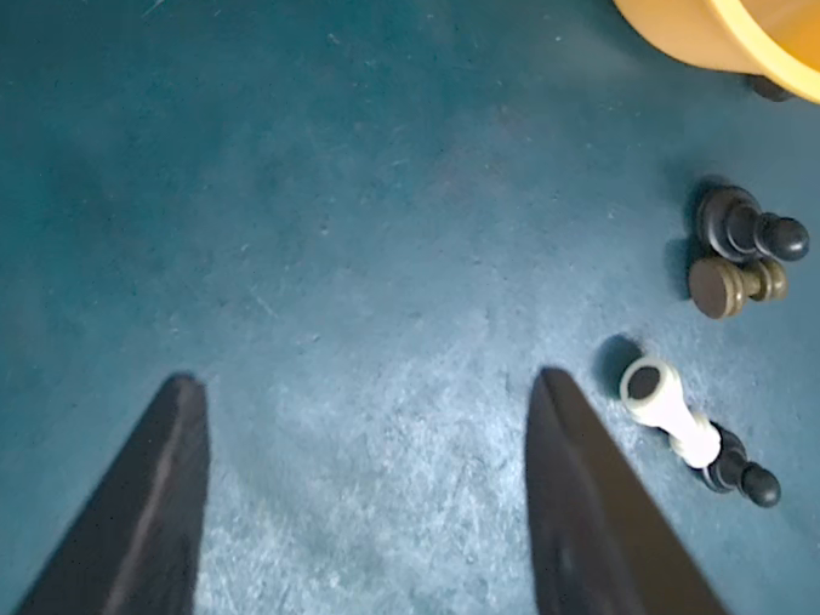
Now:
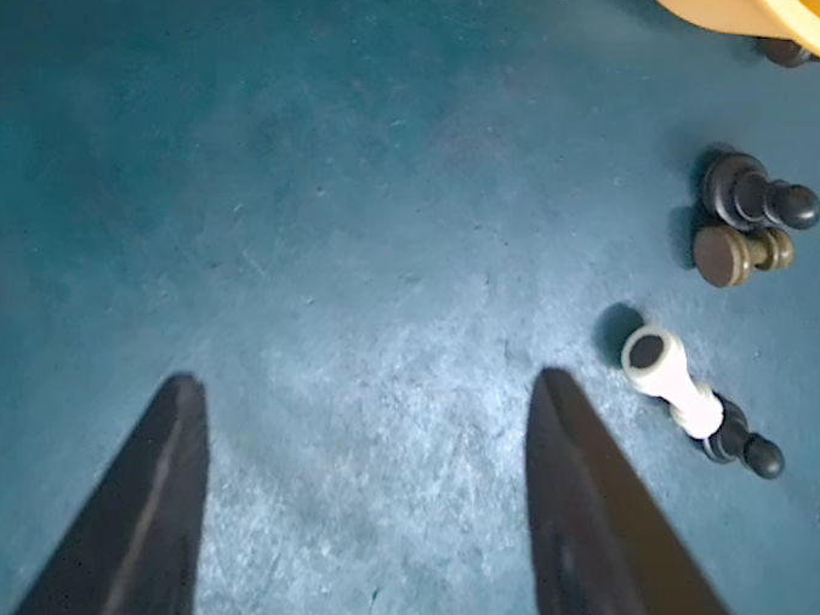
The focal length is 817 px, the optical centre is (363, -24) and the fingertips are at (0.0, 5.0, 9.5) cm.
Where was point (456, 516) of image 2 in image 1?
[461, 547]
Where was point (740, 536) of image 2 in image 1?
[743, 565]
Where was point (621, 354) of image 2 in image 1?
[619, 386]
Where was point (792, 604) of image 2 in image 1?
out of view
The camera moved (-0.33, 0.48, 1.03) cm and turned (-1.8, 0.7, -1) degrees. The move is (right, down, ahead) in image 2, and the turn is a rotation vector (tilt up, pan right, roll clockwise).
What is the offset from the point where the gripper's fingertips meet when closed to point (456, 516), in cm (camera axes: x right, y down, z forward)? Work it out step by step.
Same point in image 1: (461, 547)
Lens distortion: small
With the camera's turn undone = (461, 547) rotated by (1.8, -0.7, 1) degrees = (439, 510)
Shift in x = 439 - 456 = -17 px
Pixels from centre = 439 - 363 = 76 px
Depth = (focal length * move right - pixels from centre * move ahead) / shift = (817 * (-0.33) - 76 * 1.03) / (-17) = (-269.61 - 78.28) / (-17) = -347.89 / (-17) = 20.5 cm
Right of the camera ≈ 2.3 cm
Down from the camera ≈ 12.7 cm
Offset = (right, down, depth) - fingertips = (2.3, 12.7, 20.5) - (0.0, 5.0, 9.5) = (2.3, 7.7, 11.0) cm
Would closing now pinch that exact spot? no
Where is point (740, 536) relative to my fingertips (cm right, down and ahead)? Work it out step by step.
Same point in image 1: (743, 565)
Lens distortion: small
With the camera's turn undone = (743, 565) rotated by (1.8, -0.7, 1) degrees = (713, 530)
Shift in x = 713 - 740 = -27 px
Pixels from centre = 713 - 363 = 350 px
Depth = (focal length * move right - pixels from centre * move ahead) / shift = (817 * (-0.33) - 350 * 1.03) / (-27) = (-269.61 - 360.5) / (-27) = -630.11 / (-27) = 23.3 cm
Right of the camera ≈ 10.8 cm
Down from the camera ≈ 15.0 cm
Offset = (right, down, depth) - fingertips = (10.8, 15.0, 23.3) - (0.0, 5.0, 9.5) = (10.8, 10.0, 13.8) cm
Would closing now pinch that exact spot? no
